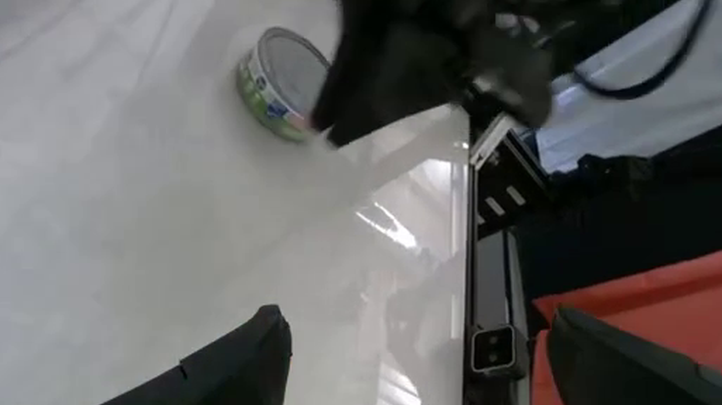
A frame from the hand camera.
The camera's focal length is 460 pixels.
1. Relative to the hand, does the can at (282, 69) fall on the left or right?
left
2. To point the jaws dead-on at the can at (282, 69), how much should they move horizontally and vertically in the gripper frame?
3.2 in to the left, 2.6 in up
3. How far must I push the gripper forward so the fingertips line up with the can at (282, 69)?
10.7 in
